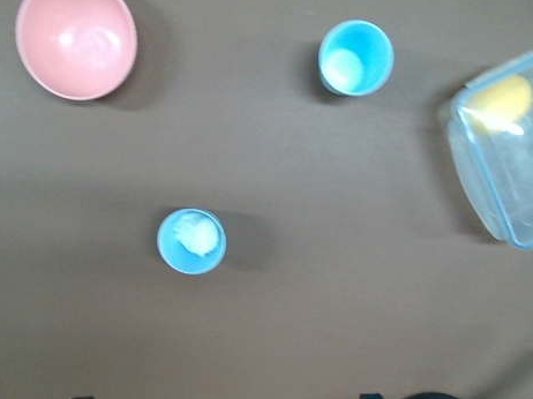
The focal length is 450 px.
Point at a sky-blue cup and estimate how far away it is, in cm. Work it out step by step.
Pixel: (357, 54)
Endpoints: (356, 20), (356, 95)
Size in pixels = 95 - 20 = 75 px
True size ≈ 8.5 cm
Distance from the camera = focal length × true size / size in pixels = 450 × 8.5 / 75 = 51.0 cm
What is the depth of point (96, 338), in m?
0.622
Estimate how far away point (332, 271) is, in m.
0.603
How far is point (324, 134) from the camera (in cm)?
57.1
